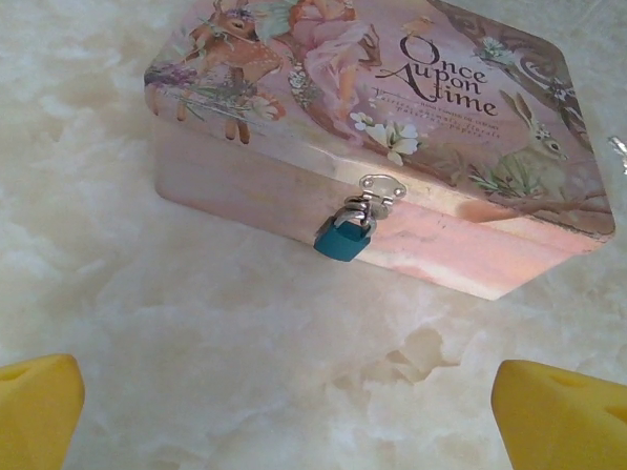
Q: How far is the padlock at column 343, row 240 displaced sideways from the gripper fingers (centimetres)?
A: right: 3.0 cm
Q: how far do the fingers have to go forward to get to the pink tin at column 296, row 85
Give it in centimetres.
A: about 15.0 cm
Q: You're looking through the wrist camera. How would you move to aim straight at the pink tin (centimetres)?
A: right: 0.4 cm, up: 4.5 cm
